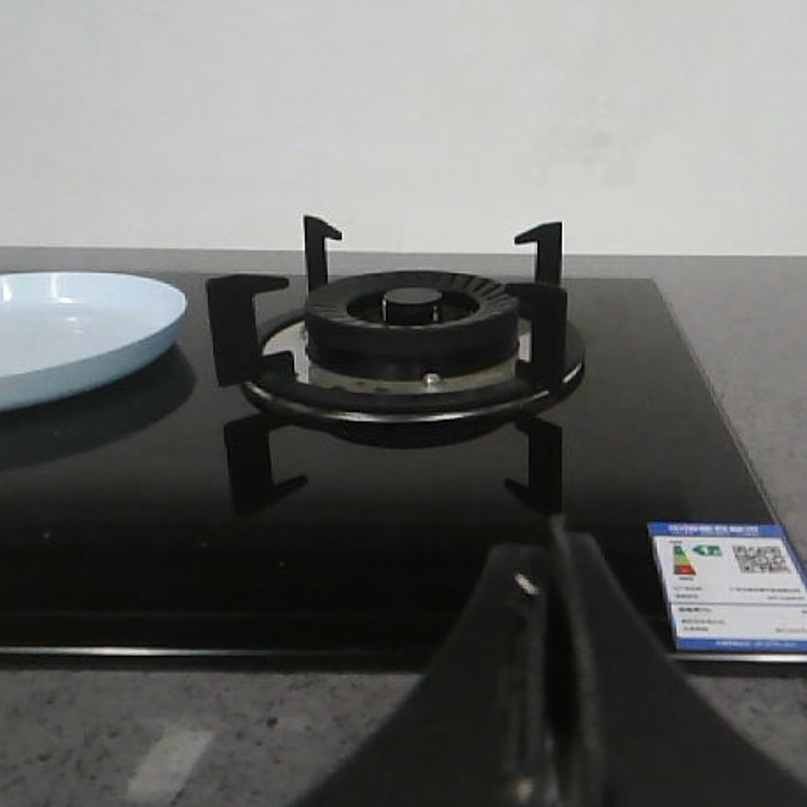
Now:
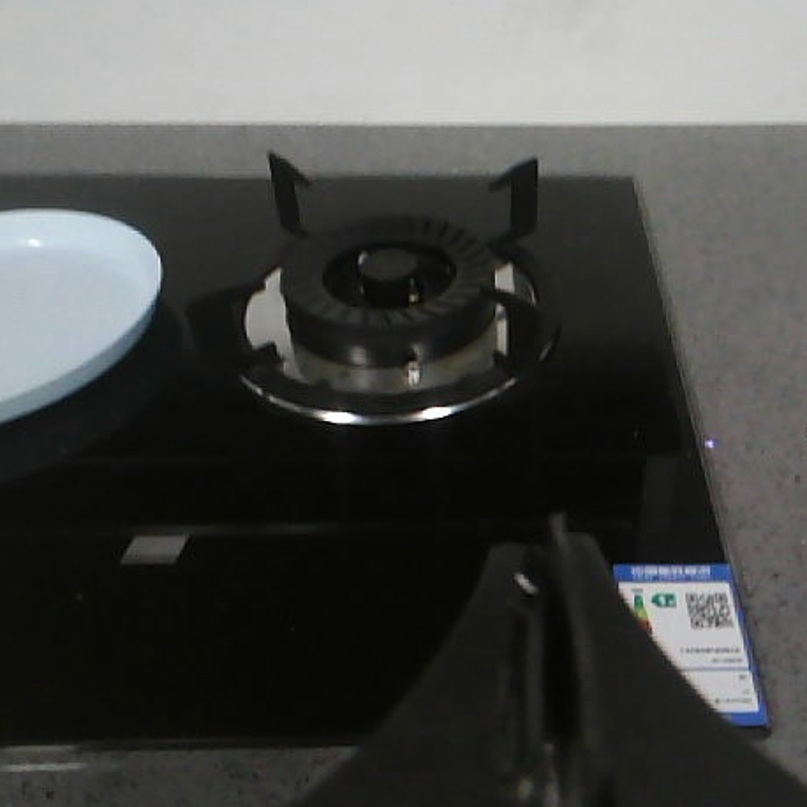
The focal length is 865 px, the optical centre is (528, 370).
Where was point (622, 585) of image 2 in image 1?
[659, 539]
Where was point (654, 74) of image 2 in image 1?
[671, 211]
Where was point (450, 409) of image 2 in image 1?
[469, 413]
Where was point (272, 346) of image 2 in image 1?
[289, 354]
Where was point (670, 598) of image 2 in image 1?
[714, 549]
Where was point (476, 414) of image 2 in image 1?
[497, 419]
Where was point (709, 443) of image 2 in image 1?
[747, 449]
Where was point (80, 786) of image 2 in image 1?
[7, 700]
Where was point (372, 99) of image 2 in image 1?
[405, 232]
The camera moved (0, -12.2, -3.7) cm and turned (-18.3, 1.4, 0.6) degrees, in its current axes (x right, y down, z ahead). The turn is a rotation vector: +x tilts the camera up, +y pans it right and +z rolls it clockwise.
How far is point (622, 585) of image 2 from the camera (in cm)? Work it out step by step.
In image 1: (659, 539)
Lens distortion: small
Corrected for the turn = (659, 539) rotated by (18.3, -1.4, -0.6) degrees = (636, 259)
Parallax in y = 259 - 585 = -326 px
Pixels from centre = 259 - 370 = -111 px
Depth = (focal length * move down - pixels from centre * move ahead) / parallax = (865 * (-12.2) - (-111) * (-3.7)) / (-326) = (-10553 - 410.7) / (-326) = -10963.7 / (-326) = 33.6 cm
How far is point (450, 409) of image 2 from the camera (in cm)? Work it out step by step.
In image 1: (469, 413)
Lens distortion: small
Corrected for the turn = (469, 413) rotated by (18.3, -1.4, -0.6) degrees = (444, 131)
Parallax in y = 131 - 409 = -278 px
Pixels from centre = 131 - 370 = -239 px
Depth = (focal length * move down - pixels from centre * move ahead) / parallax = (865 * (-12.2) - (-239) * (-3.7)) / (-278) = (-10553 - 884.3) / (-278) = -11437.3 / (-278) = 41.1 cm
